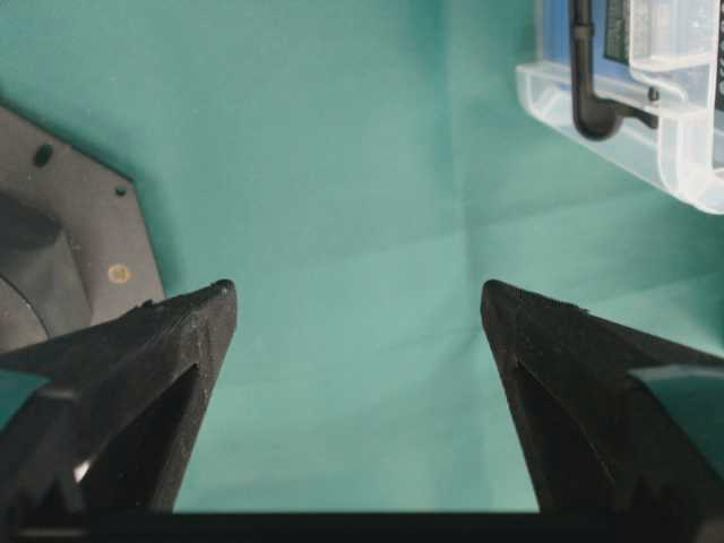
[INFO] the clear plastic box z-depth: 0.25 metres
